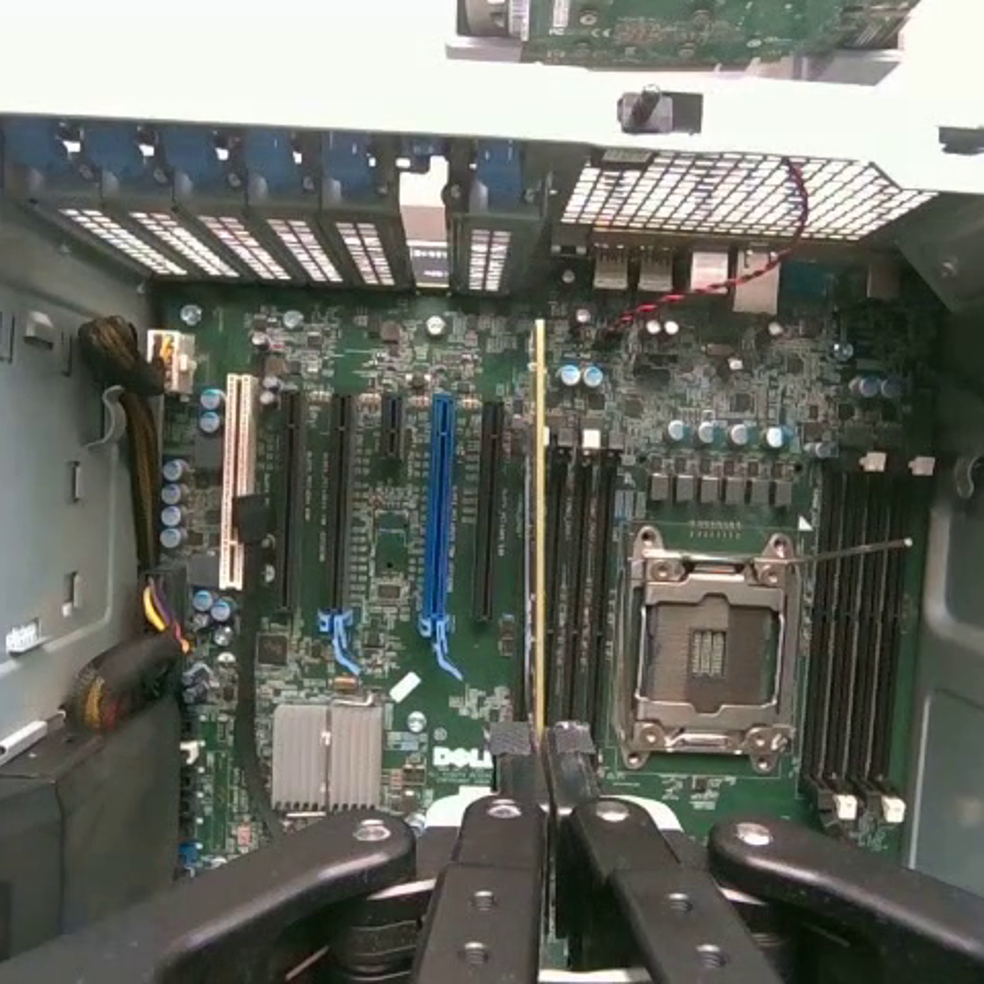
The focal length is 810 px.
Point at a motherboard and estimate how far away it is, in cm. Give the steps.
Location: (365, 445)
Edges: (160, 578), (922, 554)
Size in pixels = √((922 - 160)² + (578 - 554)²) = 762 px
Actual size ≈ 31.6 cm
Distance from the camera = focal length · actual size / size in pixels = 810 · 31.6 / 762 = 33.6 cm
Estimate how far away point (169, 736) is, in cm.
30.3
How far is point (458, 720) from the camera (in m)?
0.341
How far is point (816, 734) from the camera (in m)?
0.342
